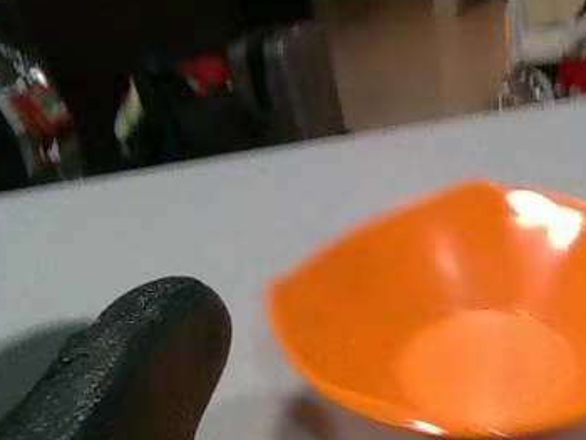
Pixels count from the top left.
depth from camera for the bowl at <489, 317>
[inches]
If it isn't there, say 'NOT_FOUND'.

Maybe 14.3 inches.

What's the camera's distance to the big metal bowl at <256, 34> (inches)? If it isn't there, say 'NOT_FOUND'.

NOT_FOUND

